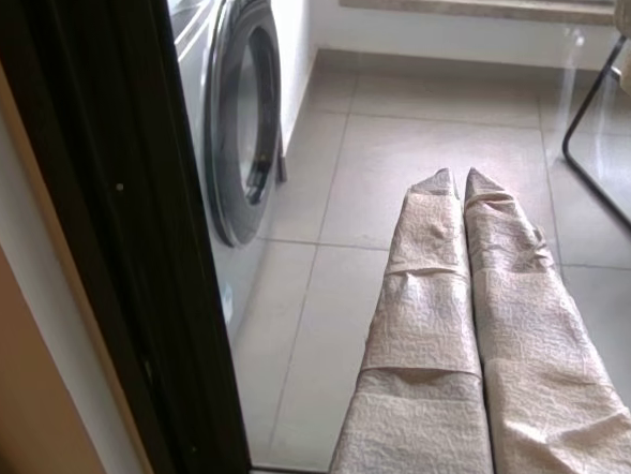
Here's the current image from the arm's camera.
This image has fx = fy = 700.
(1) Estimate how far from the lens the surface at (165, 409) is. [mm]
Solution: 1038 mm.
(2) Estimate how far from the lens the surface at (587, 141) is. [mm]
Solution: 1966 mm.
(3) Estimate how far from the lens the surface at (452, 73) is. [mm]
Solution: 2223 mm.
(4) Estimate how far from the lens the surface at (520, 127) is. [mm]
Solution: 2027 mm.
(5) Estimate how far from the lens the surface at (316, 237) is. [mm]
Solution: 1741 mm.
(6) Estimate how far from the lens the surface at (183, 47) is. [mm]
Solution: 1018 mm.
